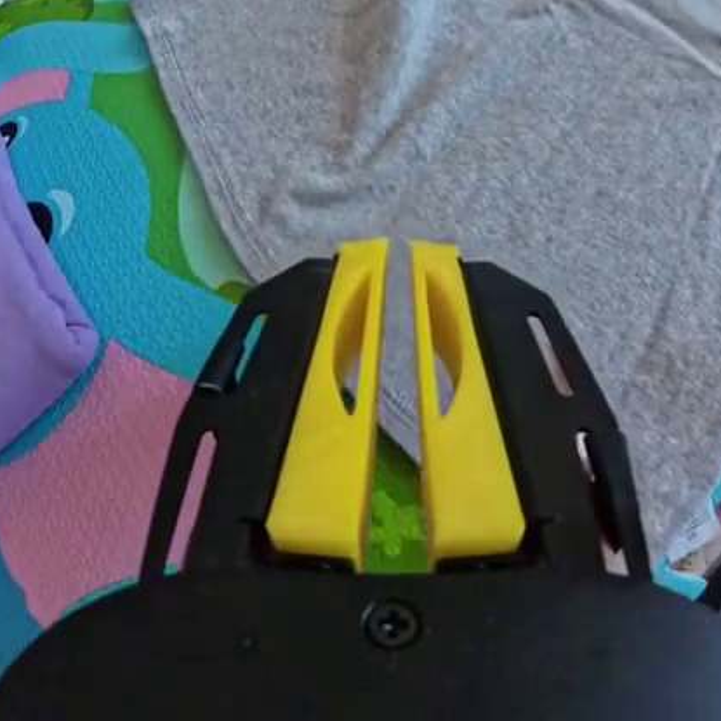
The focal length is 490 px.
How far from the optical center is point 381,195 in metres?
0.246

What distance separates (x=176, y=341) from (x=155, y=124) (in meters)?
0.147

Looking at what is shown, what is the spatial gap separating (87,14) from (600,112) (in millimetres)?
417

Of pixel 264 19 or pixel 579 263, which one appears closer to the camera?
pixel 579 263

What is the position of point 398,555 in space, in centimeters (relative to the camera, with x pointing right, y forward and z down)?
(1.5, 21.6, 8.8)

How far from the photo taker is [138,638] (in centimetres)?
5.4

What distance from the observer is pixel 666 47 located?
0.244 meters

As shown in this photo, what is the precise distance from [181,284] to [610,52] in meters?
0.304

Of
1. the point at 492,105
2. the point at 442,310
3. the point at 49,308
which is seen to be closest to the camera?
the point at 442,310

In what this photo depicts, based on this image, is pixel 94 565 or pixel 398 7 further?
pixel 398 7

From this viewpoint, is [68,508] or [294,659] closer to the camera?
[294,659]

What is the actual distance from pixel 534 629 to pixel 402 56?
30.1 cm

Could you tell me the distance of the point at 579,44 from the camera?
0.250 metres

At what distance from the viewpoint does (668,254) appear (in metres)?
0.221

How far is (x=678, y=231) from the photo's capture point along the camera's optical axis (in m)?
0.223

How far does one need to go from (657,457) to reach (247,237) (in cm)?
22.8

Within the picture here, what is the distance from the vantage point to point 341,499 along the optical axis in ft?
0.240

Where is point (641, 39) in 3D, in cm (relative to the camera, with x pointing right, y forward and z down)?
(19.4, 24.7, -21.1)

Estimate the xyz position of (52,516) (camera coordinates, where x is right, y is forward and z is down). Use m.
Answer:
(-0.161, 0.232, 0.090)

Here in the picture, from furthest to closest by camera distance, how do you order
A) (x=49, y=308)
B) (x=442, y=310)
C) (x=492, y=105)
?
1. (x=492, y=105)
2. (x=49, y=308)
3. (x=442, y=310)

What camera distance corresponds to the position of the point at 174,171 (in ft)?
0.873

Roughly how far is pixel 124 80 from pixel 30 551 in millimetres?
305

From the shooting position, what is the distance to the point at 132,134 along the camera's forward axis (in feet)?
0.906
